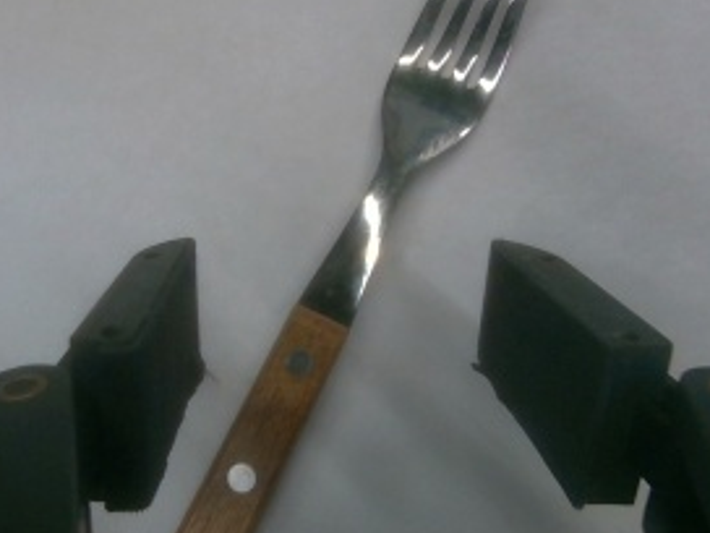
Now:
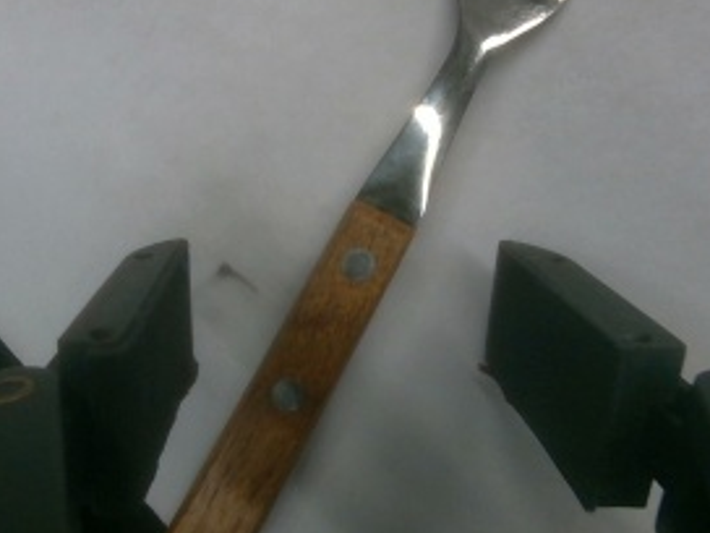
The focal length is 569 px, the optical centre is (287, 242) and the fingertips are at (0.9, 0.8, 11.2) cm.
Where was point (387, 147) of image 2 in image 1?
[325, 257]
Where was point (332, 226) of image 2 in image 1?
[280, 325]
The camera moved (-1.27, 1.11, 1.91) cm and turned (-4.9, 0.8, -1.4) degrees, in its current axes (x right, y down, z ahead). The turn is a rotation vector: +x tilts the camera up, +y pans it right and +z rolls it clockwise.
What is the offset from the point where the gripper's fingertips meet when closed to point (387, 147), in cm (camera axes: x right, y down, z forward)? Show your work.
In image 1: (325, 257)
Lens distortion: small
Without the rotation = (325, 257) rotated by (4.9, -0.8, 1.4) degrees = (317, 209)
Disparity in x = 317 − 387 = -70 px
Pixels from centre = 317 − 287 = 30 px
Depth = (focal length × move right − pixels from centre × move ahead) / disparity = (569 × (-1.27) − 30 × 1.91) / (-70) = (-722.63 − 57.3) / (-70) = -779.93 / (-70) = 11.1 cm
Right of the camera = (x − centre x) × depth / focal length = (387 − 287) × 11.1 / 569 = 2.0 cm
Down from the camera = (y − centre y) × depth / focal length = (147 − 242) × 11.1 / 569 = -1.9 cm
Offset = (right, down, depth) − fingertips = (2.0, -1.9, 11.1) − (0.9, 0.8, 11.2) = (1.1, -2.7, -0.1) cm
Between the fingers? no
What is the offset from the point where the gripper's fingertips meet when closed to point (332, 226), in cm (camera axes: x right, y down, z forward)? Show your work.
In image 1: (280, 325)
Lens distortion: small
Without the rotation = (280, 325) rotated by (4.9, -0.8, 1.4) degrees = (271, 276)
Disparity in x = 271 − 332 = -61 px
Pixels from centre = 271 − 287 = -16 px
Depth = (focal length × move right − pixels from centre × move ahead) / disparity = (569 × (-1.27) − (-16) × 1.91) / (-61) = (-722.63 − (-30.56)) / (-61) = -692.07 / (-61) = 11.3 cm
Right of the camera = (x − centre x) × depth / focal length = (332 − 287) × 11.3 / 569 = 0.9 cm
Down from the camera = (y − centre y) × depth / focal length = (226 − 242) × 11.3 / 569 = -0.3 cm
Offset = (right, down, depth) − fingertips = (0.9, -0.3, 11.3) − (0.9, 0.8, 11.2) = (0.0, -1.1, 0.1) cm
Between the fingers? maybe
